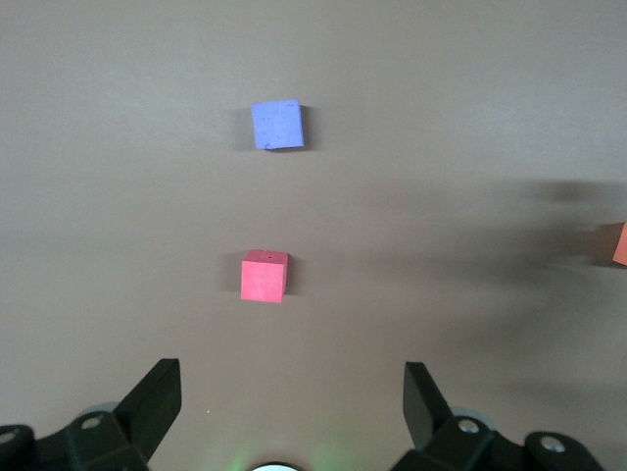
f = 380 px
If the photo were rotated 90 degrees clockwise, which would be further right: the purple-blue cube at (x=277, y=123) or the red-pink cube at (x=265, y=267)?
=> the purple-blue cube
If a printer prints this photo starting from its top edge, which of the purple-blue cube at (x=277, y=123) or the red-pink cube at (x=265, y=267) gets printed first?
=> the purple-blue cube
